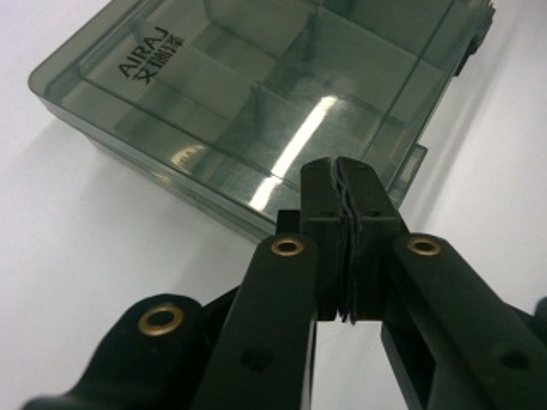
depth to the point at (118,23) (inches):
6.3
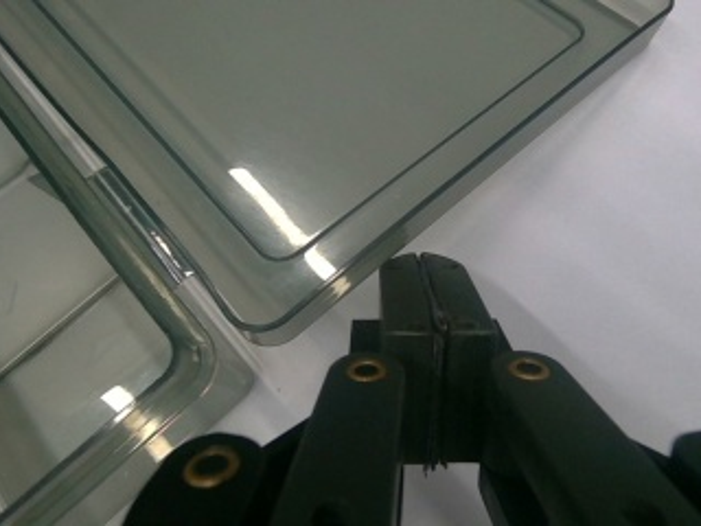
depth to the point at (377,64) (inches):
5.3
